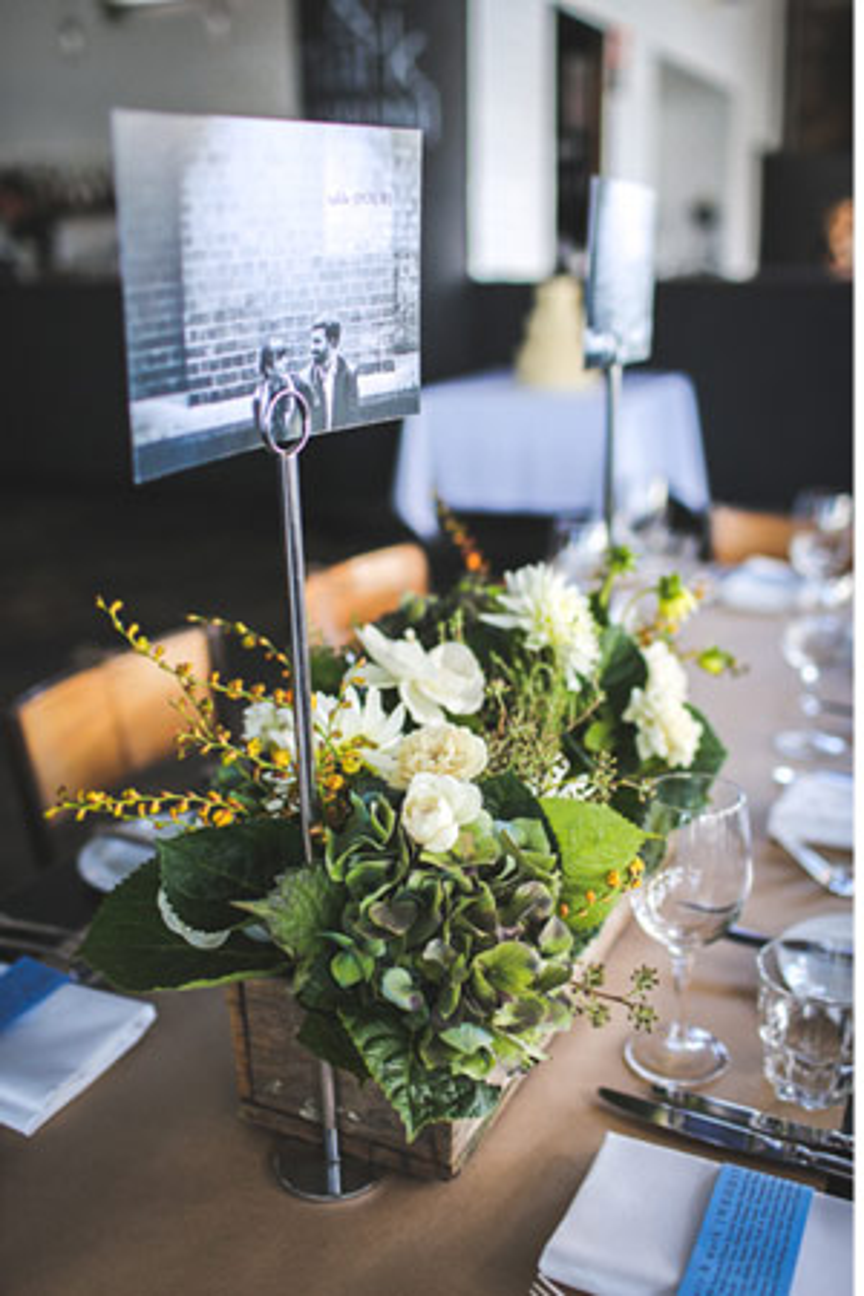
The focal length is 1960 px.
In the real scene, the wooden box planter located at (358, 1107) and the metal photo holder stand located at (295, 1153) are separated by 1.6 in, point to point.
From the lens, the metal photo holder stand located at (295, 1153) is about 33.0 in away.
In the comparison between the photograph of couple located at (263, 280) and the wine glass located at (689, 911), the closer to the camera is the photograph of couple.
